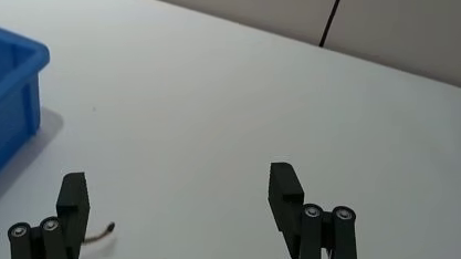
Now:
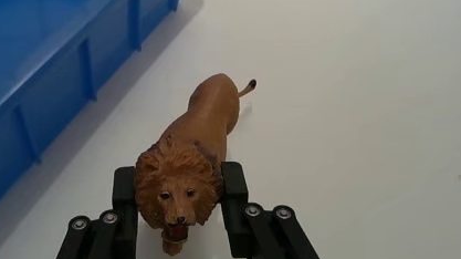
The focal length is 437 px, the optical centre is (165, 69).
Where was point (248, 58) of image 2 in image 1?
[100, 171]
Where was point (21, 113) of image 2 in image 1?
out of view
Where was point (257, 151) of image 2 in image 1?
[102, 257]
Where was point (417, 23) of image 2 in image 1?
[248, 121]
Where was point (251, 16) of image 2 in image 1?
[105, 132]
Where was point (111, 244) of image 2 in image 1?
on the gripper
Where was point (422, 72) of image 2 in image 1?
[251, 164]
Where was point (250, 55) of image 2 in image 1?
[102, 168]
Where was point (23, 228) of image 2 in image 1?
out of view
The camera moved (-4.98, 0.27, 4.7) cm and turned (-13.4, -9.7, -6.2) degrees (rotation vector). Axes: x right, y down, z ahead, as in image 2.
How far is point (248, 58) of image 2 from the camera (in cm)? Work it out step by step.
Same point in image 1: (100, 171)
Lens distortion: small
Corrected for the turn = (100, 171) rotated by (13.4, 9.7, 6.2) degrees = (171, 63)
Disparity in x = 171 - 248 = -77 px
Pixels from centre = 171 - 165 = 6 px
Depth = (focal length · move right - pixels from centre · move ahead) / disparity = (437 · (-4.98) - 6 · 4.7) / (-77) = (-2176.26 - 28.2) / (-77) = -2204.46 / (-77) = 28.6 cm
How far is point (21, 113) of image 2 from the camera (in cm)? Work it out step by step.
Same point in image 1: out of view, so can't triangulate
Depth by eye ≈ 18.4 cm
